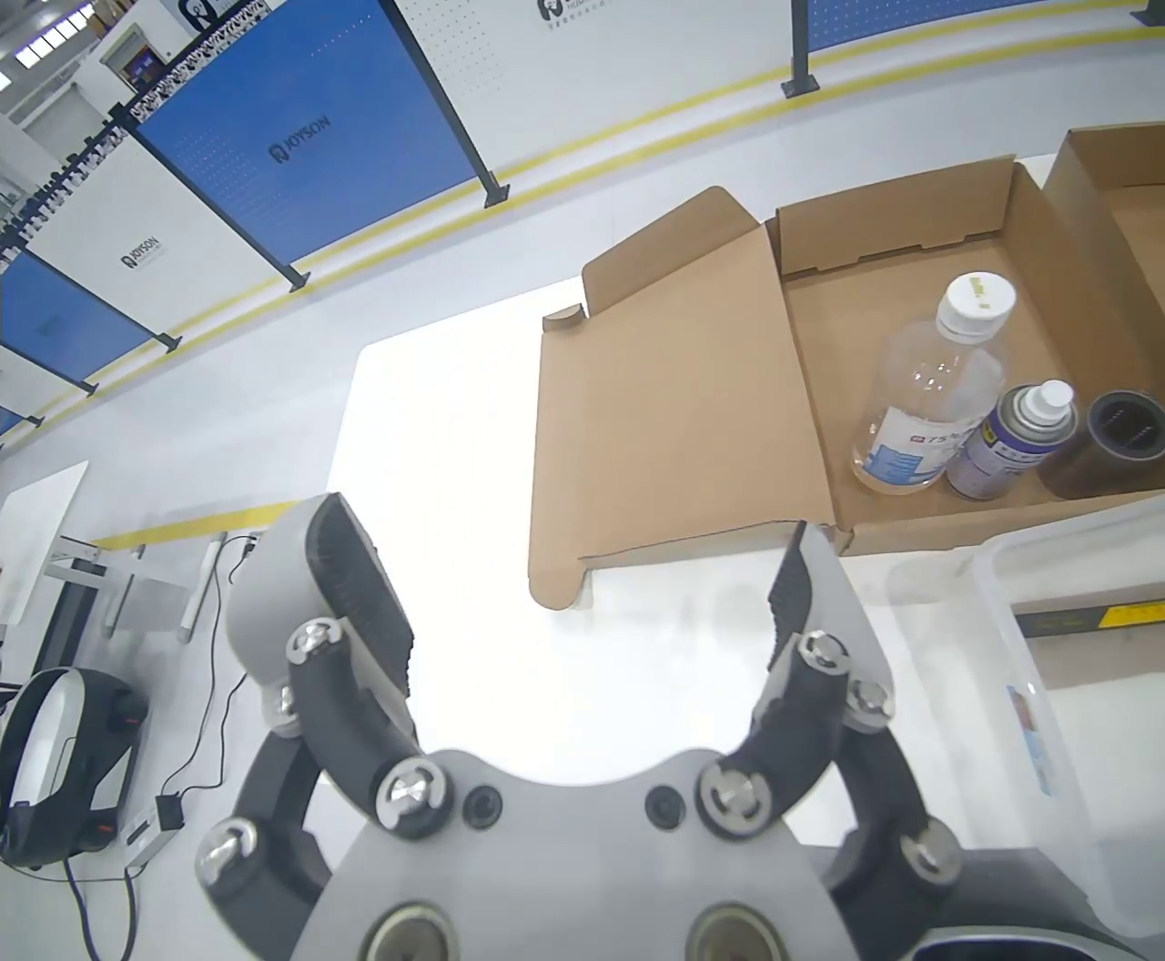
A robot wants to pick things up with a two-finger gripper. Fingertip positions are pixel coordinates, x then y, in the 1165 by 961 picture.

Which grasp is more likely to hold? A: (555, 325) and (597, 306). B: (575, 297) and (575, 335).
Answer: B

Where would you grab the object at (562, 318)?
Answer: [[557, 343], [559, 306]]

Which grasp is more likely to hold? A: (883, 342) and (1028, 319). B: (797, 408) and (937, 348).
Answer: A

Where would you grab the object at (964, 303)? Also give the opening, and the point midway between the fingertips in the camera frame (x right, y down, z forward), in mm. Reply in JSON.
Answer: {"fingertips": [[883, 337], [1038, 353]], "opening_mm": 72, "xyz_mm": [201, -82, 217]}

